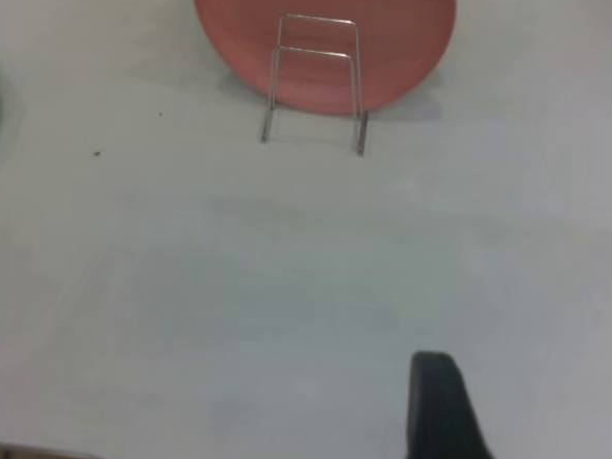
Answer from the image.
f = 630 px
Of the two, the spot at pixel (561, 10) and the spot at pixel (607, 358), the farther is the spot at pixel (561, 10).
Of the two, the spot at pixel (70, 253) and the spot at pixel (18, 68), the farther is the spot at pixel (18, 68).
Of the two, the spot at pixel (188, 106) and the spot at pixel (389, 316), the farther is the spot at pixel (188, 106).
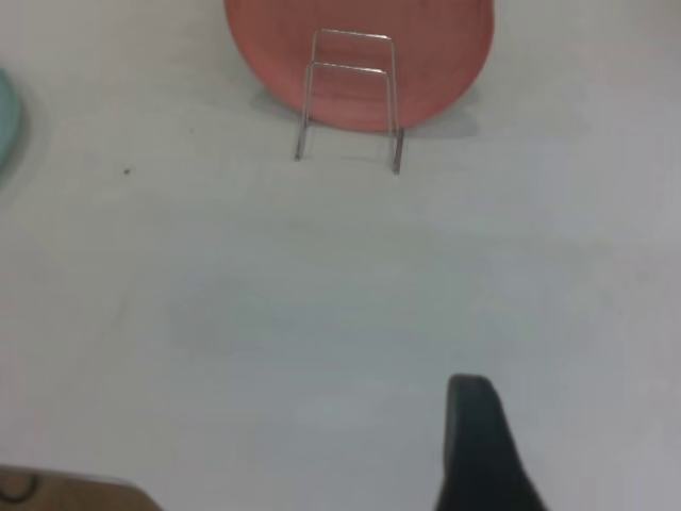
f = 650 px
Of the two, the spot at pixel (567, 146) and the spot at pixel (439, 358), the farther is the spot at pixel (567, 146).
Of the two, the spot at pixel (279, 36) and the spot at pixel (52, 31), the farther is the spot at pixel (52, 31).
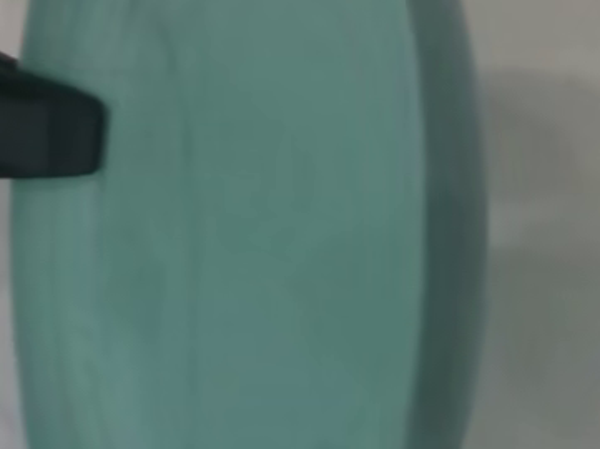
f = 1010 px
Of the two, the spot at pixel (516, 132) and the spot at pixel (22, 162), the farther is the spot at pixel (516, 132).
